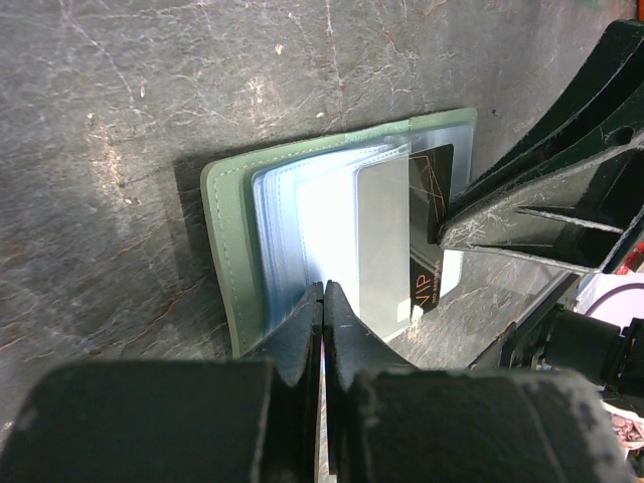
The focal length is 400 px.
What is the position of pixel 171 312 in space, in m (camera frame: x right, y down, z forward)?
(-0.047, 0.021, 0.117)

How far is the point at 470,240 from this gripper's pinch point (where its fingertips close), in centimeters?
7.6

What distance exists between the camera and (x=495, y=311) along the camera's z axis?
0.319 m

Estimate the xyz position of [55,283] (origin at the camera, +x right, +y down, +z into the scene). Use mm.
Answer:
(-65, 10, 94)

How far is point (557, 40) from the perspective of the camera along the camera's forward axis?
0.271m

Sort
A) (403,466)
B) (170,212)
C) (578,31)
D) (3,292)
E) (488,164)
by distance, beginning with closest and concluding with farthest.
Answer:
(403,466)
(3,292)
(170,212)
(488,164)
(578,31)

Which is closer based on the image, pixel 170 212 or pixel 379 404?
pixel 379 404

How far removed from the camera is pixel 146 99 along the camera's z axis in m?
0.098

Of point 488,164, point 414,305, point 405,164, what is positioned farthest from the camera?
point 488,164

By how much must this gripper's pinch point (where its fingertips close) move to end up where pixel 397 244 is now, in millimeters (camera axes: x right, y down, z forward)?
(32, -19, 21)

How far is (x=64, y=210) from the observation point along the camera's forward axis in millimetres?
91

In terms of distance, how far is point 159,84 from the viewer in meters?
0.099

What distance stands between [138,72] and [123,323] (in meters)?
0.065

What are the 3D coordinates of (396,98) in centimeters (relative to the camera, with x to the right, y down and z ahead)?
(2.9, -6.1, 16.5)

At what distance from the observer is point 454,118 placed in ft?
0.638

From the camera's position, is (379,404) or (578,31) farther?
(578,31)

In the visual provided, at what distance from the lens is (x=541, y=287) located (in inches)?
15.73

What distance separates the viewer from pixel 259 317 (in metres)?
0.130

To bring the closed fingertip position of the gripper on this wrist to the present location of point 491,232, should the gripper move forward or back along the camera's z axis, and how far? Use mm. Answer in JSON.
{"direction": "forward", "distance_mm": 29}

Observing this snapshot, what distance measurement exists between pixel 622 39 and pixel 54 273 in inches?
8.91

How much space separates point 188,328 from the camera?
0.401 ft

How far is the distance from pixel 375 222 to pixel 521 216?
0.070 meters

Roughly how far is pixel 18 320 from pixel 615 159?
21.5cm

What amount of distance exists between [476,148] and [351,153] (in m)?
0.116

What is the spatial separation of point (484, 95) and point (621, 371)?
11.73 inches

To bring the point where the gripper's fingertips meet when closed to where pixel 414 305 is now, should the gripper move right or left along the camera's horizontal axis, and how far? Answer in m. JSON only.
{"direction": "right", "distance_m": 0.044}

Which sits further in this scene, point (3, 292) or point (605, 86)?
point (605, 86)
